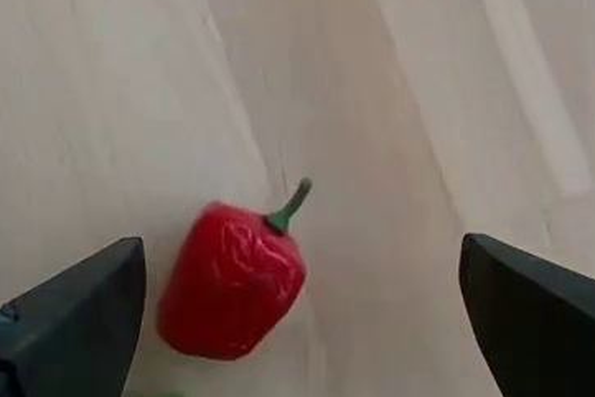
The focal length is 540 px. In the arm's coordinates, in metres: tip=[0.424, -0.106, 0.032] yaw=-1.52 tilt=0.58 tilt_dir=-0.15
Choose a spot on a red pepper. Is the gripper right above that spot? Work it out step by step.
Red pepper: at (236, 282)
Spot straight below the gripper: (289, 267)
Gap right in the image ≈ -0.011 m
Gap up in the image ≈ -0.003 m
Image right, in the arm's axes = (cos(yaw), sin(yaw)) = (cos(-1.52), sin(-1.52)) = (0.051, -0.999)
Image up, in the arm's axes = (-sin(yaw), cos(yaw)) = (0.999, 0.051)
Move = gap right × image right + gap up × image up = -0.011 × (0.051, -0.999) + (-0.003) × (0.999, 0.051) = (-0.004, 0.011) m
Goal = tip + move = (0.424, -0.106) + (-0.004, 0.011) = (0.420, -0.095) m
Length of the move = √((-0.004)² + 0.011²) = 0.012 m
Lined up (within 0.02 m)? 0.012 < 0.02, so yes
